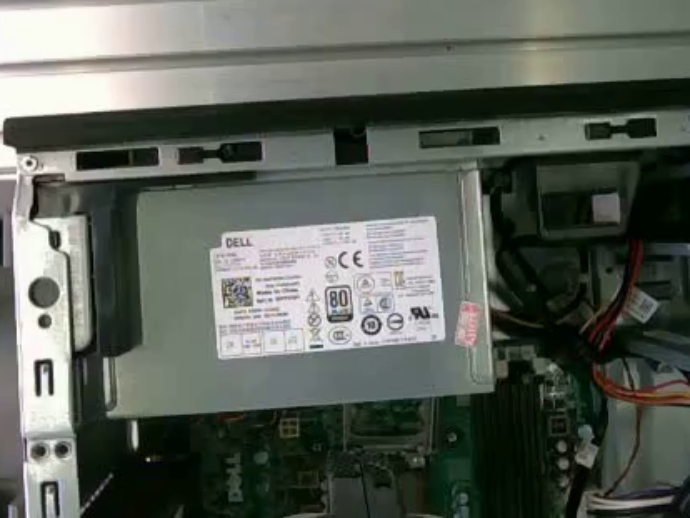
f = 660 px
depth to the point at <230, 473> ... 0.362 meters
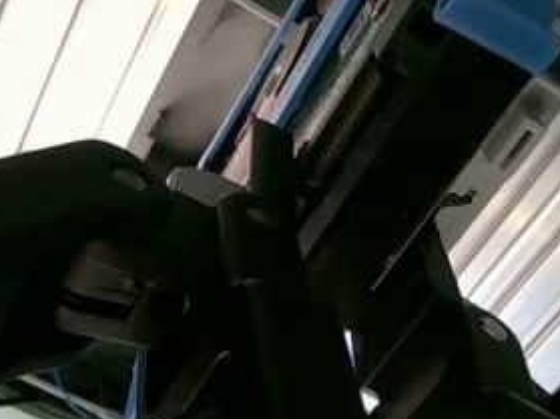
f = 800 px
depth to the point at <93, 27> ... 0.463 meters
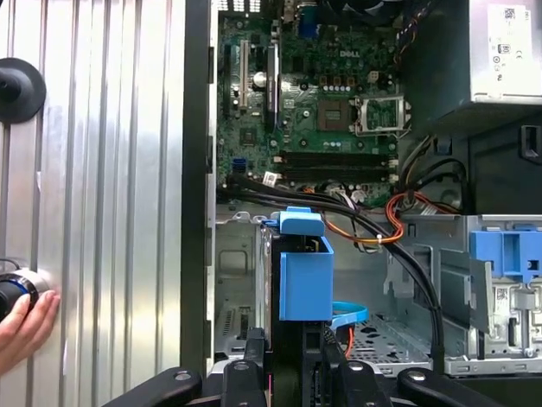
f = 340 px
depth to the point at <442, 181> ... 0.461 meters
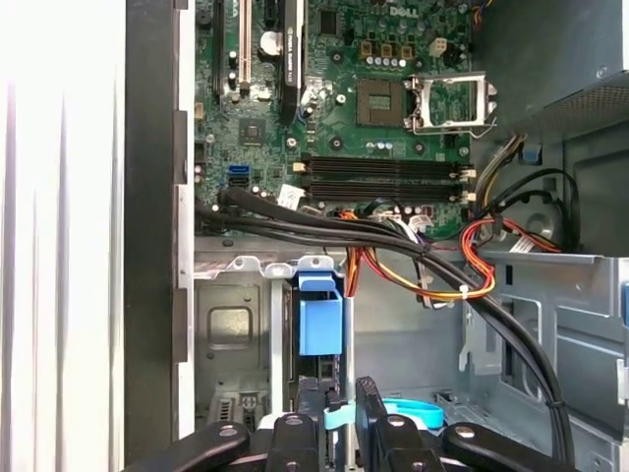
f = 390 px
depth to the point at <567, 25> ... 0.255 meters
